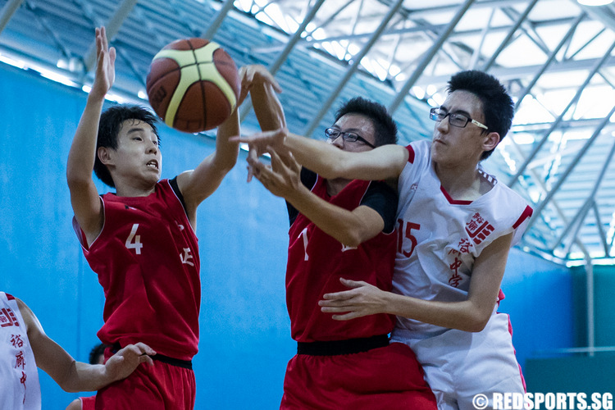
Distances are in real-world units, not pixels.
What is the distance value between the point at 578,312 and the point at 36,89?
20.7 metres

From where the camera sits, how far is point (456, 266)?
6.26 m

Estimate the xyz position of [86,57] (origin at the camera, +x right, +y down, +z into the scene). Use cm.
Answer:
(-184, -122, 1251)

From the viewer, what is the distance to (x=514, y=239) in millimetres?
6512

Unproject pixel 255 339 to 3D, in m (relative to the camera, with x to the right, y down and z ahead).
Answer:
(-0.54, 1.40, 15.68)

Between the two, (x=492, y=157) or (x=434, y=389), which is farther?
(x=492, y=157)

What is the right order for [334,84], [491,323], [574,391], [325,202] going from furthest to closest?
[574,391], [334,84], [491,323], [325,202]

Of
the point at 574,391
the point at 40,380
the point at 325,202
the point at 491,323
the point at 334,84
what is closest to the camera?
the point at 325,202

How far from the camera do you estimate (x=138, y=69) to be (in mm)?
13828

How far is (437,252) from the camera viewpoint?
619 cm

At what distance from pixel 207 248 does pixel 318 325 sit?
28.1 feet

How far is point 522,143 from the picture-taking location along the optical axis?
30141 mm

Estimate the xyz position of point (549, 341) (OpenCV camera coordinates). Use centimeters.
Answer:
(458, 258, 2844)

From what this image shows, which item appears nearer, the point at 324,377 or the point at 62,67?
the point at 324,377

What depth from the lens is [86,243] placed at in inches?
262

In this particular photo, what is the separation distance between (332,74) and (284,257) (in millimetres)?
3028

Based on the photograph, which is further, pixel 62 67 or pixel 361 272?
pixel 62 67

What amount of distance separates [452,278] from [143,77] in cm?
809

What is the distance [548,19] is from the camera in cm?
2675

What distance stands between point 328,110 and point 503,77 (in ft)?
33.0

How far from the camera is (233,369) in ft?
49.1

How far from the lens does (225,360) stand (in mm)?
14758

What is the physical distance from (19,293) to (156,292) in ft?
15.5
